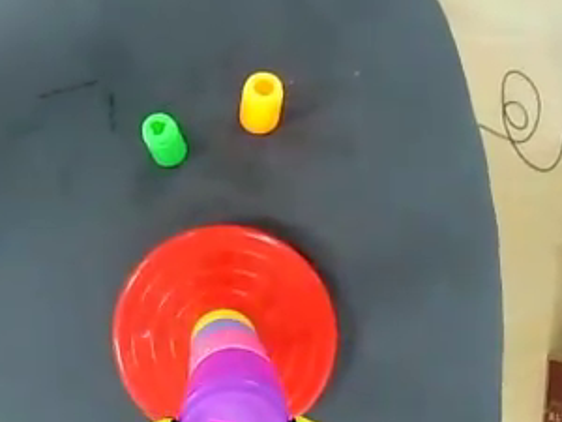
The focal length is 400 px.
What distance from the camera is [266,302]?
284 millimetres

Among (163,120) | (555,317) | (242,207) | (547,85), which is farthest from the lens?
(547,85)

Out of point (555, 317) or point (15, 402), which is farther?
point (555, 317)

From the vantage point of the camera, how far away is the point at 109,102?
0.315 meters

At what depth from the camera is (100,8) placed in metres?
0.329

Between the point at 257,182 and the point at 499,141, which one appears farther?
the point at 499,141

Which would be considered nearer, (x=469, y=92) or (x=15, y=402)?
(x=15, y=402)

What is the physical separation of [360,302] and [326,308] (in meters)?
0.036

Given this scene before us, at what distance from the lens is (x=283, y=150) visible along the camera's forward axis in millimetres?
321

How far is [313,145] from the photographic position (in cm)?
32.4

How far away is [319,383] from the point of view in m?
0.279

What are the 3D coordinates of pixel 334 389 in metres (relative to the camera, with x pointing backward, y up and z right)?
(-0.296, -0.142, 0.045)

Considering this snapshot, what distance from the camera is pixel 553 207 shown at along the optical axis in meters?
1.176

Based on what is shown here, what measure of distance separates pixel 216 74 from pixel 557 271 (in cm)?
134.9

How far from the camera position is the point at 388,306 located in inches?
12.21

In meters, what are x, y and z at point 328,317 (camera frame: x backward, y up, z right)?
(-0.288, -0.079, 0.036)

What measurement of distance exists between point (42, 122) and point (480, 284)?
1.373ft

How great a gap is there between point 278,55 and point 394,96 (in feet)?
0.354

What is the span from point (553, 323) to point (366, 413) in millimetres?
1231

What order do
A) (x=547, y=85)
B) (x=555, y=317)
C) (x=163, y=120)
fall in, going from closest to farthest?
1. (x=163, y=120)
2. (x=555, y=317)
3. (x=547, y=85)

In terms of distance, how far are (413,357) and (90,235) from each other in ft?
0.943

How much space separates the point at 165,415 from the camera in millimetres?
264

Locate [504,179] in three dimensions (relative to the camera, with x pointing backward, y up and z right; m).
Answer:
(-1.165, 0.134, 0.738)
